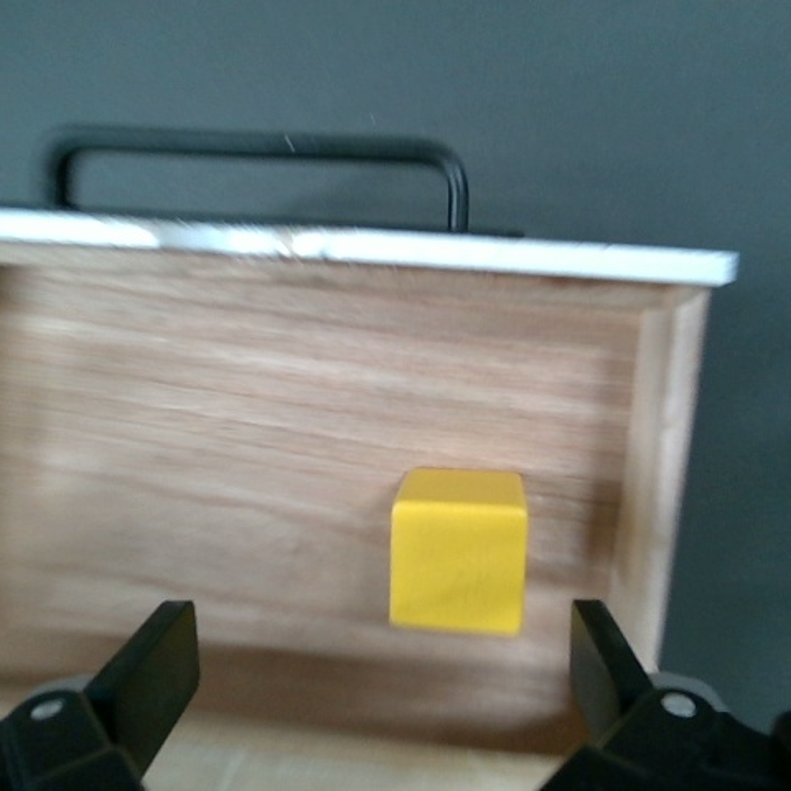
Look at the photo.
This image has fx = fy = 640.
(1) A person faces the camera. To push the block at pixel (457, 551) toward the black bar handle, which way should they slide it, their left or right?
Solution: right
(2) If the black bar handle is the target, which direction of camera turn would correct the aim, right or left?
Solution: left
